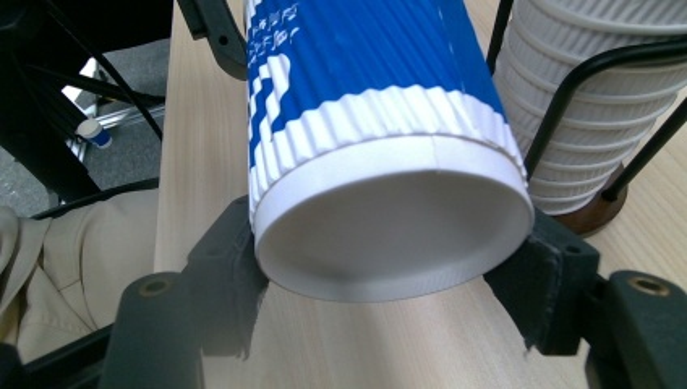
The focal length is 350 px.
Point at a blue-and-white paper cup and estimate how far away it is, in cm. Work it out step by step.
Position in the image: (392, 213)
Opposite edges: (250, 151), (516, 147)
Size in the image = sqrt((516 - 250)**2 + (151 - 147)**2) = 266 px
True size ~ 5.1 cm
Distance = focal length * true size / size in the image = 350 * 5.1 / 266 = 6.7 cm
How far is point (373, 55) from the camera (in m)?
0.064
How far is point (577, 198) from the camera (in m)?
0.200
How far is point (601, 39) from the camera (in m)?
0.126
